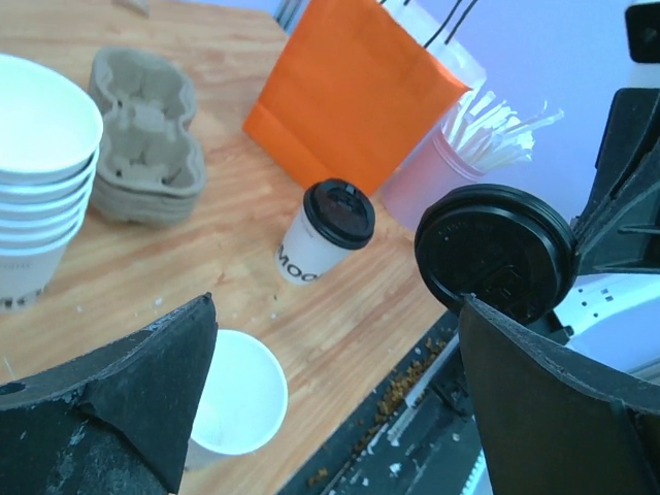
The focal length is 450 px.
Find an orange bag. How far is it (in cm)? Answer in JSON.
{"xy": [359, 93], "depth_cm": 55.7}
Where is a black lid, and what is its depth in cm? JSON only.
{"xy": [340, 211], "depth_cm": 48.6}
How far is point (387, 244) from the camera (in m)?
0.709
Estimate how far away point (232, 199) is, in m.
0.577
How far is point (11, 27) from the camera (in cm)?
53.5
